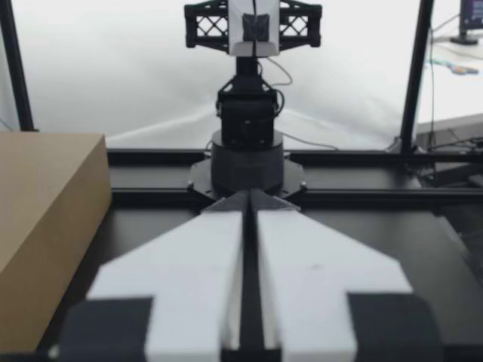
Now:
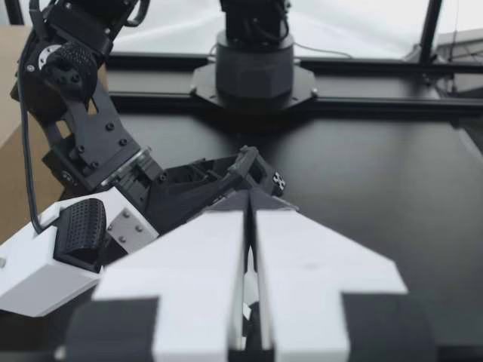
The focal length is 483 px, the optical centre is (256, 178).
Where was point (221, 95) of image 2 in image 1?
[216, 189]
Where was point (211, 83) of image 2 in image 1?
[207, 178]
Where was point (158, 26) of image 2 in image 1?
[158, 123]
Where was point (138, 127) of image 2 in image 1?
[135, 222]
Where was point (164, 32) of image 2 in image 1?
[163, 128]
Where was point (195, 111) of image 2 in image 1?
[191, 205]
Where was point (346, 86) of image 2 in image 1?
[333, 177]
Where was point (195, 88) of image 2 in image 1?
[193, 183]
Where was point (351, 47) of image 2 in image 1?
[337, 140]
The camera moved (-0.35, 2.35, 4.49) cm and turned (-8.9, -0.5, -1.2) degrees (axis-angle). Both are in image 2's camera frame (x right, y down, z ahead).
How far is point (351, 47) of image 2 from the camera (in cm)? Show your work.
In image 1: (337, 140)
Lens distortion: small
Corrected for the turn = (337, 140) rotated by (8.9, 0.5, 1.2) degrees = (345, 65)
Disparity in y = 65 - 47 = 18 px
Pixels from centre = 65 - 178 = -113 px
Depth = (focal length * move down - pixels from centre * move ahead) / disparity = (483 * 2.35 - (-113) * 4.49) / 18 = (1135.05 - (-507.37)) / 18 = 1642.42 / 18 = 91.2 cm
